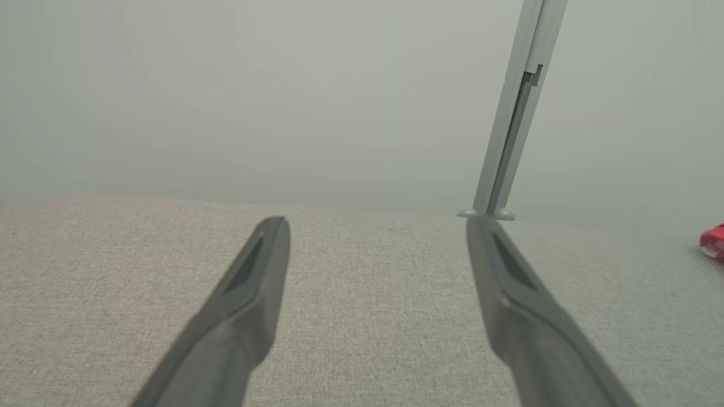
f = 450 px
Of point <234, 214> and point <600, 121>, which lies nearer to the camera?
Point <234, 214>
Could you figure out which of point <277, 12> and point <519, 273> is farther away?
Point <277, 12>
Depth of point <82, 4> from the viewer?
Roughly 55.9 cm
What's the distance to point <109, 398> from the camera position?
Roughly 24.0 cm
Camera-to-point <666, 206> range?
Roughly 79.3 cm
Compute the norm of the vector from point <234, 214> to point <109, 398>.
Roughly 22.0 cm
